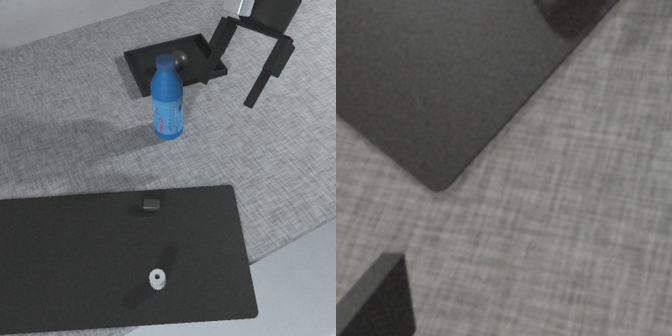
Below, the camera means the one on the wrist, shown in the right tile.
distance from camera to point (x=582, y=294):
21.5 centimetres
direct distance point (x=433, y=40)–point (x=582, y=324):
19.8 centimetres
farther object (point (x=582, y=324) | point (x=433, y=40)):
Point (x=433, y=40)
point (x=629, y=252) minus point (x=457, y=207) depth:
-4.1 centimetres
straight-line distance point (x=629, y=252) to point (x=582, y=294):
2.9 centimetres
